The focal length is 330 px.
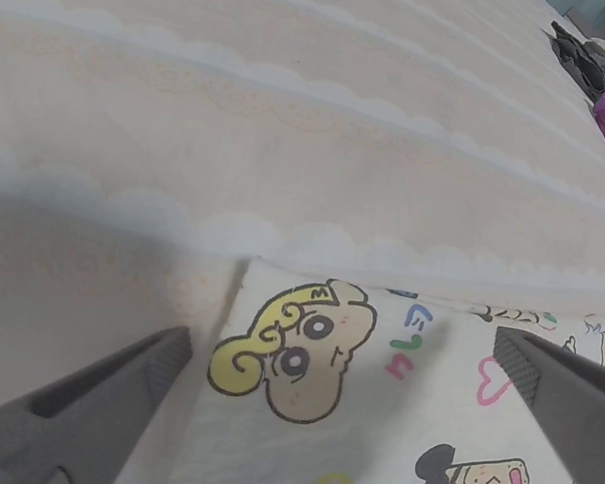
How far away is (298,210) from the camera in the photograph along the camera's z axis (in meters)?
0.117

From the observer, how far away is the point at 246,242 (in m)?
0.107

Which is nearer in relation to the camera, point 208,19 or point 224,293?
point 224,293

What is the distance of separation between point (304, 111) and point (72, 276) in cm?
10.6

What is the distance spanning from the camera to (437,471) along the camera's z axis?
0.330 feet

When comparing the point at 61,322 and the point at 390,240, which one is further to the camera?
the point at 390,240

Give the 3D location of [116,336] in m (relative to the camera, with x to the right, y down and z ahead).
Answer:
(-0.050, 0.027, 0.085)

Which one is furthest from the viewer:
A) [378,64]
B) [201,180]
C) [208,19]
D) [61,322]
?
[378,64]

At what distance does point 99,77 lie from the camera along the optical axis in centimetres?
10.4

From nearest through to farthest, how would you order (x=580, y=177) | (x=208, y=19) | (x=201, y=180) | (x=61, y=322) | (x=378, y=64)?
(x=61, y=322)
(x=201, y=180)
(x=208, y=19)
(x=378, y=64)
(x=580, y=177)

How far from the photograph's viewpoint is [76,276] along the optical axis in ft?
0.279

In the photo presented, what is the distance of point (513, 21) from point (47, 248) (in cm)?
57.9

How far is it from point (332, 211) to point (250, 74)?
71mm

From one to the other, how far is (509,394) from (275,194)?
0.129 metres

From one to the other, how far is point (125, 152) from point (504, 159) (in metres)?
0.209

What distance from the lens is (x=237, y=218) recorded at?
0.108 metres

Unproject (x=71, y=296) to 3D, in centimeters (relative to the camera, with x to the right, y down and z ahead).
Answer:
(-6.4, 1.7, 8.3)

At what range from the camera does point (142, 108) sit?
0.107 meters

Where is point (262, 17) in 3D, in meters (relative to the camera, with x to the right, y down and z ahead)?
(-0.024, -0.116, 0.147)

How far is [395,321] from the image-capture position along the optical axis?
4.55 inches

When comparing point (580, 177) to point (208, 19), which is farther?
point (580, 177)

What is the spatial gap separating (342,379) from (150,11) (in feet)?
0.560

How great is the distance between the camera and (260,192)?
0.114m
